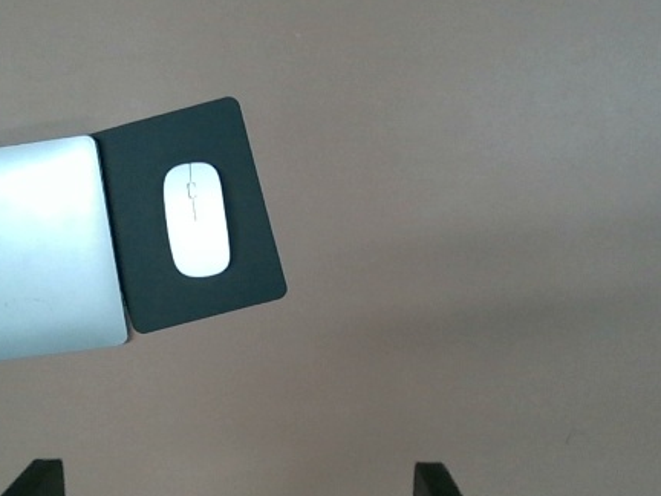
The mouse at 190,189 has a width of 6 centimeters.
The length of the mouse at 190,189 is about 11 centimeters.
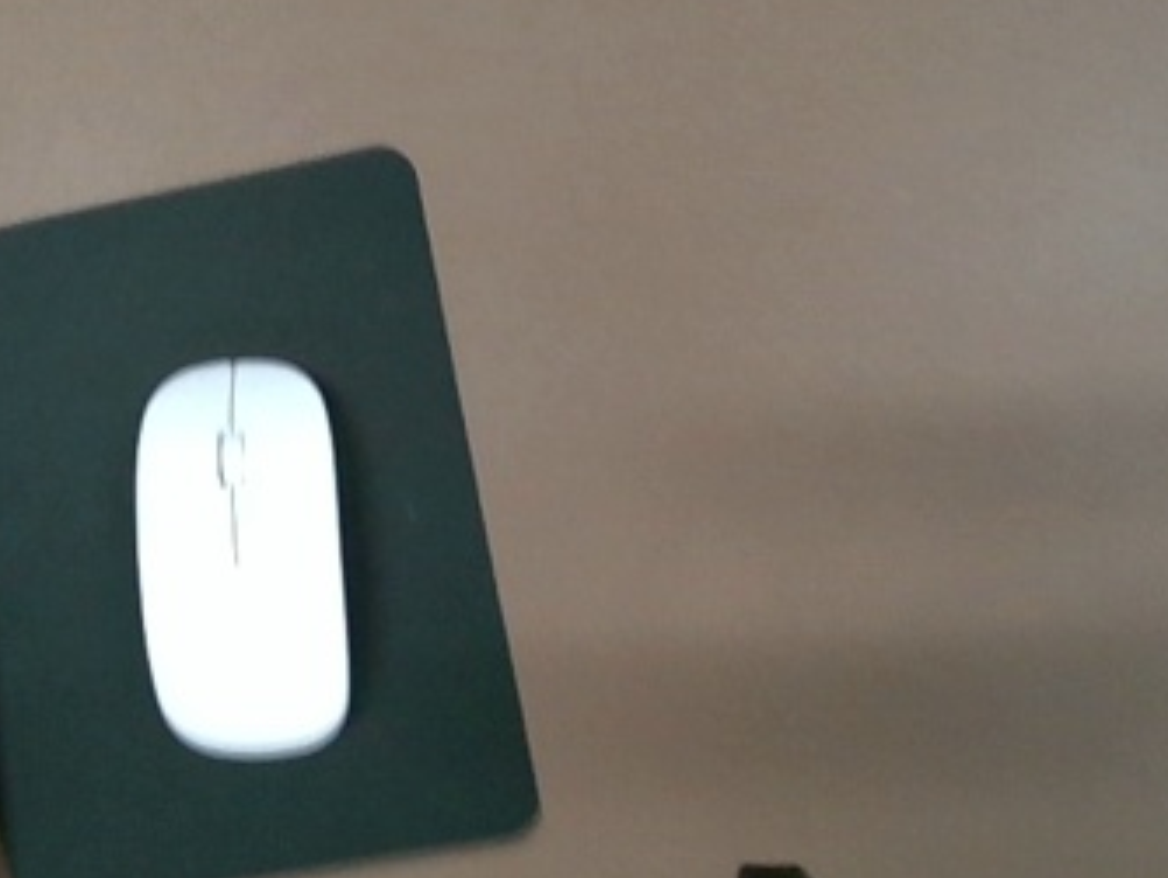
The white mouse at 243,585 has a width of 6 centimeters.
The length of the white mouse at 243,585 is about 11 centimeters.
